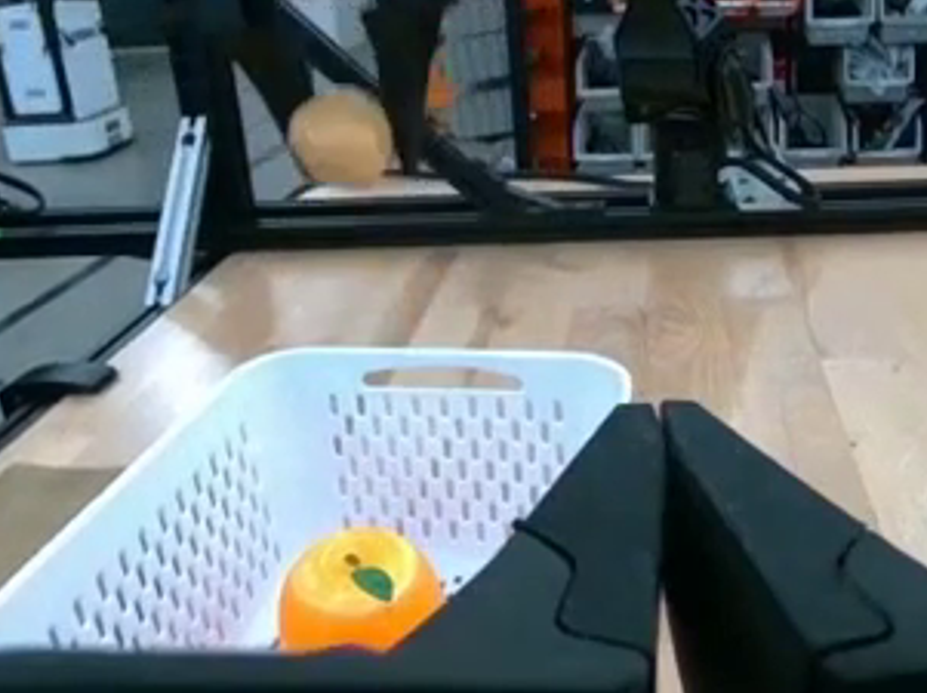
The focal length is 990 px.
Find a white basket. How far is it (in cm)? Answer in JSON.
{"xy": [321, 448], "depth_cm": 38.6}
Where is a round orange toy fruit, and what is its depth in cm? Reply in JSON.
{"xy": [361, 586], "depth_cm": 30.2}
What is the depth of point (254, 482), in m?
0.367
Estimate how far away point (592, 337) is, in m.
0.579
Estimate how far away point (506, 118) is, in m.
2.655
